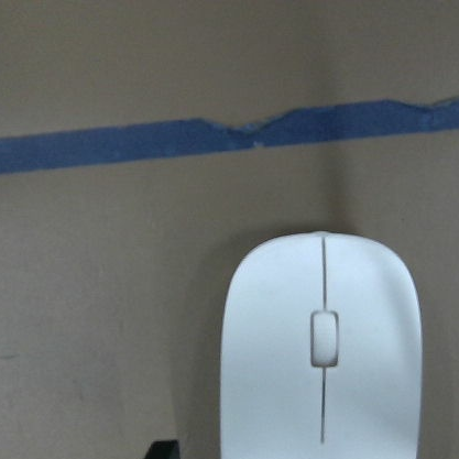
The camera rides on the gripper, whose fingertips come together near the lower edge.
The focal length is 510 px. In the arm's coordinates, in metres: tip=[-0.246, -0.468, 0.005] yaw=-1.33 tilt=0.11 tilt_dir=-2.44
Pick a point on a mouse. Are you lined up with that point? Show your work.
Mouse: pixel (320, 374)
Spot straight below the gripper: (332, 448)
Error right in the image ≈ -0.004 m
Error up in the image ≈ 0.029 m
Image right, in the arm's axes = (cos(yaw), sin(yaw)) = (cos(-1.33), sin(-1.33)) = (0.238, -0.971)
Image up, in the arm's axes = (-sin(yaw), cos(yaw)) = (0.971, 0.238)
Move = error right · image right + error up · image up = -0.004 · (0.238, -0.971) + 0.029 · (0.971, 0.238) = (0.027, 0.011) m
Goal = tip + move = (-0.246, -0.468) + (0.027, 0.011) = (-0.219, -0.457) m
Length of the move = √(0.027² + 0.011²) = 0.029 m
Lined up (within 0.02 m)? 0.029 ≥ 0.02, so no
